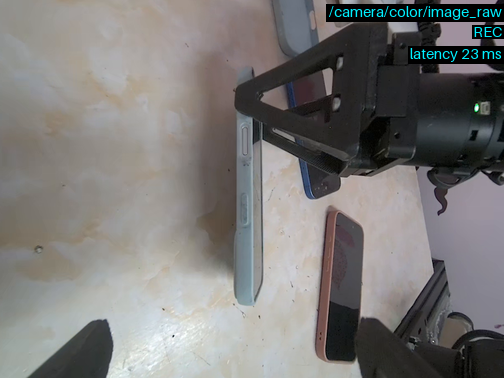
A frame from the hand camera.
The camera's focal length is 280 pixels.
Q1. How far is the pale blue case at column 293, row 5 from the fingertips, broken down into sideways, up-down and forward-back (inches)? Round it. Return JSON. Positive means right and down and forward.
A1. {"right_in": 3, "down_in": -4, "forward_in": 13}

